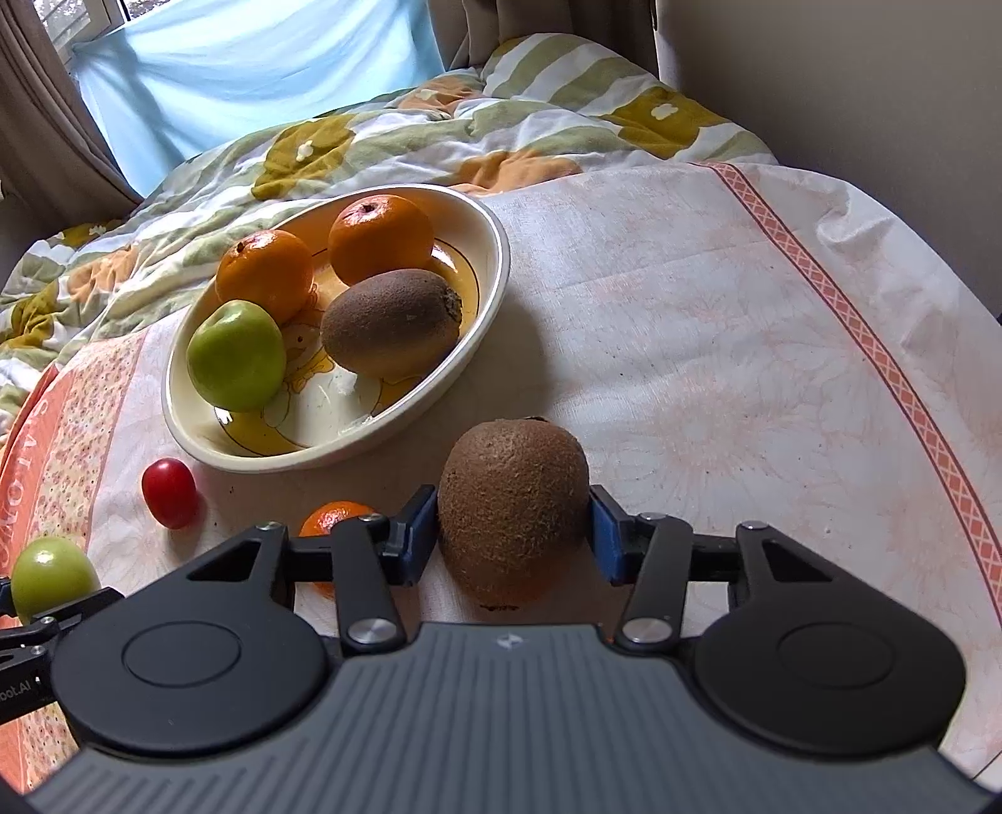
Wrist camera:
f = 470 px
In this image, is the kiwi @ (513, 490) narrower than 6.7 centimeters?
Yes.

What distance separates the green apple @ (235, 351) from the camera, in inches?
Around 7.2 inches.

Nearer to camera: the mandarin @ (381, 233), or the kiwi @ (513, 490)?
The kiwi is closest.

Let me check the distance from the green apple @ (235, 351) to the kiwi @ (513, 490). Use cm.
It comes to 14.7 centimeters.

